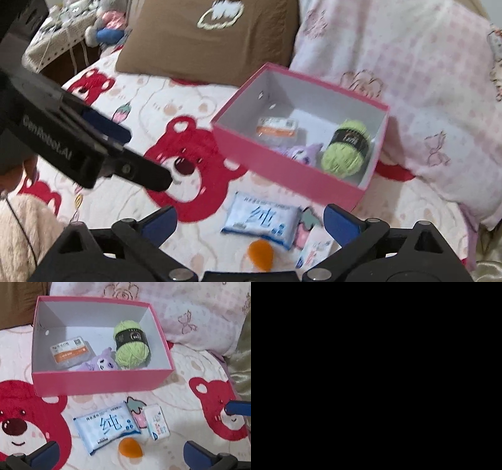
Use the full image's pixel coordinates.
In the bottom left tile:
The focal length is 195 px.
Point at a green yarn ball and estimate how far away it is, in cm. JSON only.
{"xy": [130, 346], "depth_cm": 43.6}
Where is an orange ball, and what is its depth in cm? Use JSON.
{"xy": [130, 447], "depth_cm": 38.1}
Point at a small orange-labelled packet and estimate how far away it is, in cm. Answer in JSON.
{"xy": [69, 352], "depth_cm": 42.2}
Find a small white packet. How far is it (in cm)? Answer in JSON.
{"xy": [156, 421], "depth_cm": 43.2}
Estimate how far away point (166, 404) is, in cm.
47.9
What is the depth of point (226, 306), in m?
0.49
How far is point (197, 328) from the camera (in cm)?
53.0
